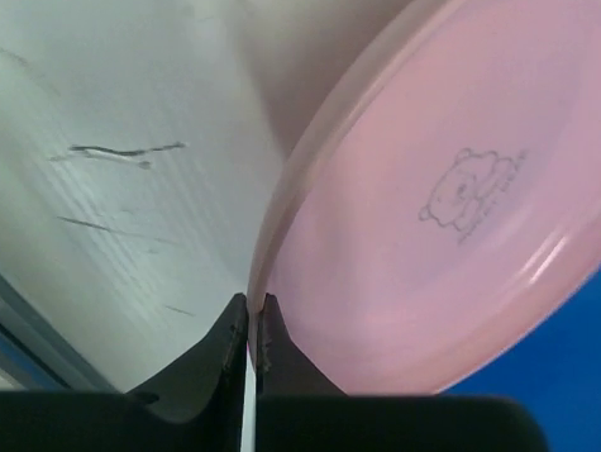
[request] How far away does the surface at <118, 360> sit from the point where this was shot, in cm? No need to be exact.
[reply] About 25 cm.
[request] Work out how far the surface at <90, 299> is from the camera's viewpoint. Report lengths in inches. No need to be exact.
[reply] About 9 in.
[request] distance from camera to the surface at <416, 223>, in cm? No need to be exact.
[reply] About 20 cm.
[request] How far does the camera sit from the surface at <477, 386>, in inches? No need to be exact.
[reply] About 10 in.
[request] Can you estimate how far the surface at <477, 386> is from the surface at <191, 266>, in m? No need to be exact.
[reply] About 0.16 m.
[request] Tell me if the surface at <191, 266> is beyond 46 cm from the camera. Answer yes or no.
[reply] No.
